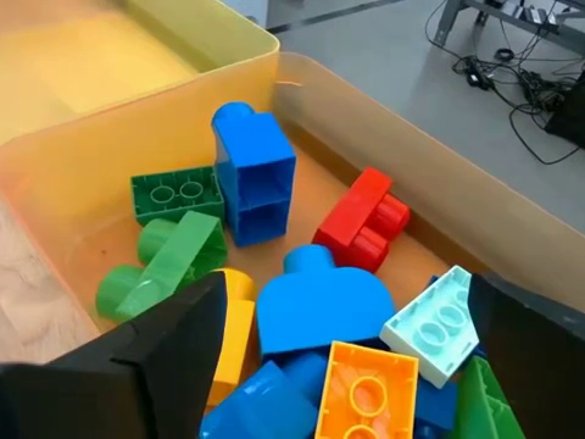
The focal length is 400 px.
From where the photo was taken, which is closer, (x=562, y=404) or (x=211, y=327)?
(x=562, y=404)

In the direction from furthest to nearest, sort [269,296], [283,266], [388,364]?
[283,266] > [269,296] > [388,364]

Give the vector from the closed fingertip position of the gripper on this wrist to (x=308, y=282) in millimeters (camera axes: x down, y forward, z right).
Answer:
(11, 81, -9)

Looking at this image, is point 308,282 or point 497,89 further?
point 497,89

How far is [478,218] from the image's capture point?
0.217 metres

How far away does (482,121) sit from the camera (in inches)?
74.20

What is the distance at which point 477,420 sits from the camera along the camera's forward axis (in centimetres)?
13.9

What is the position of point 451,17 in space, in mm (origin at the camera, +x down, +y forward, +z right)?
(-1214, 2307, 958)

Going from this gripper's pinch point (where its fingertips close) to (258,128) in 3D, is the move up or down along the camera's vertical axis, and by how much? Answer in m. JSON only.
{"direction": "up", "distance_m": 0.067}

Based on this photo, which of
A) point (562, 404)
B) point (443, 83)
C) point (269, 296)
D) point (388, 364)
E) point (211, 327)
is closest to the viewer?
point (562, 404)

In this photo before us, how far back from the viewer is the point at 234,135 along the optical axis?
8.05 inches

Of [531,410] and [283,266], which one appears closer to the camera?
[531,410]

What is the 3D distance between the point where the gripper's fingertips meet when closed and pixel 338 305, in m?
0.076

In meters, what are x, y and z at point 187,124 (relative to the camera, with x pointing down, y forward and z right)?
(-0.057, 0.241, -0.063)

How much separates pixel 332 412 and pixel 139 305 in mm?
91

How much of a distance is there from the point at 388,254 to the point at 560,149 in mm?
1994

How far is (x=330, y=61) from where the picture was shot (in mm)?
2138

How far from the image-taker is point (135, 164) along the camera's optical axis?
0.232m

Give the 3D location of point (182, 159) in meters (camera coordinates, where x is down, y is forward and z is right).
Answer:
(-0.038, 0.252, -0.069)

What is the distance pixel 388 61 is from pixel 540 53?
1.057 meters

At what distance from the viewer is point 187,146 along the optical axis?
9.84 inches

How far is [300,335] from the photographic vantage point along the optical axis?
171mm

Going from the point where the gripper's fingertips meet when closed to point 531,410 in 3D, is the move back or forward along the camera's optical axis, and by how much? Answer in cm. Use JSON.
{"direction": "back", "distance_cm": 3.1}

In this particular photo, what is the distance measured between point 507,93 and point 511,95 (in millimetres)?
24

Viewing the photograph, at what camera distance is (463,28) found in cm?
258.7

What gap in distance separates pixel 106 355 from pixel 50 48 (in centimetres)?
38.0

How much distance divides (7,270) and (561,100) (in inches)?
94.45
